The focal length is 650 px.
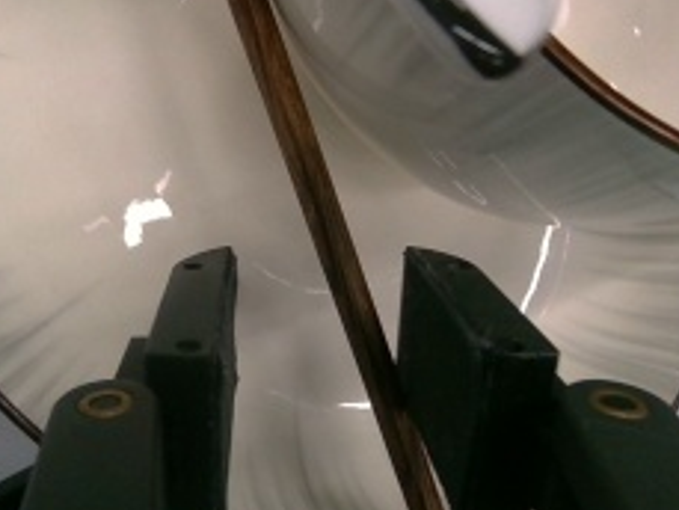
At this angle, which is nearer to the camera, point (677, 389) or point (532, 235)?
point (677, 389)

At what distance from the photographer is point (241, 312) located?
0.122 m

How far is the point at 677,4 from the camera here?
0.486 ft

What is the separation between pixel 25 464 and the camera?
10.4 centimetres

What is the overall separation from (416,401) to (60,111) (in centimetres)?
8.2

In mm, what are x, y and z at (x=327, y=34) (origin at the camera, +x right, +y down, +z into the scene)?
(-2, -30, 89)

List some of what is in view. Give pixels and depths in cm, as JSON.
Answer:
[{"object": "chopstick", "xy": [324, 217], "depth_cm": 8.7}]

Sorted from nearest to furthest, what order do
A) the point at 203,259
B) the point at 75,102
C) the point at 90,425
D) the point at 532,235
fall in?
the point at 90,425
the point at 203,259
the point at 75,102
the point at 532,235

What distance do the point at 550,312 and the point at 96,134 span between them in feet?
0.355

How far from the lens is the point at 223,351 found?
77mm

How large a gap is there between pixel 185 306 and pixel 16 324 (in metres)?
0.033

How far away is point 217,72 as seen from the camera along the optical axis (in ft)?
0.437

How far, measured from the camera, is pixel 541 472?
7.4 centimetres

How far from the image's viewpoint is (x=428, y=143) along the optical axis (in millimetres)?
100

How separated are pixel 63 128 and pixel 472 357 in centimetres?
8.4

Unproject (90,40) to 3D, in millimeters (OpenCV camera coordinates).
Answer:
(-48, -42, 121)

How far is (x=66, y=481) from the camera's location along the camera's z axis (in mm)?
55
